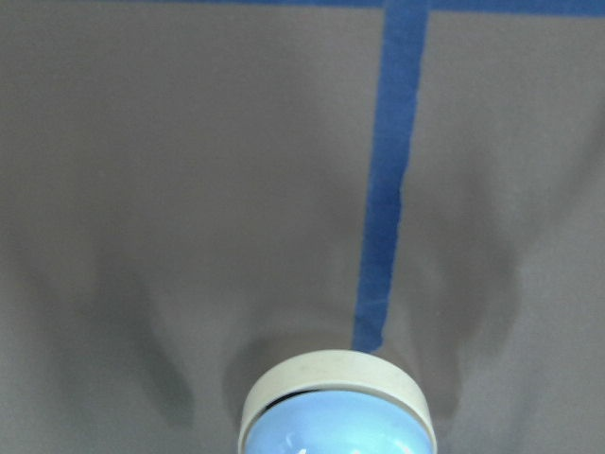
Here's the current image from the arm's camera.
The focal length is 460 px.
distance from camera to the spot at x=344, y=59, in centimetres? 11 centimetres.
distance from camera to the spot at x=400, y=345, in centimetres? 15 centimetres.
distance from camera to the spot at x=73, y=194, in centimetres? 13 centimetres.
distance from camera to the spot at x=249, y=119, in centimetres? 12 centimetres.
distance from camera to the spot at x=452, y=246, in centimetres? 13 centimetres.
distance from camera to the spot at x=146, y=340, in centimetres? 15 centimetres.
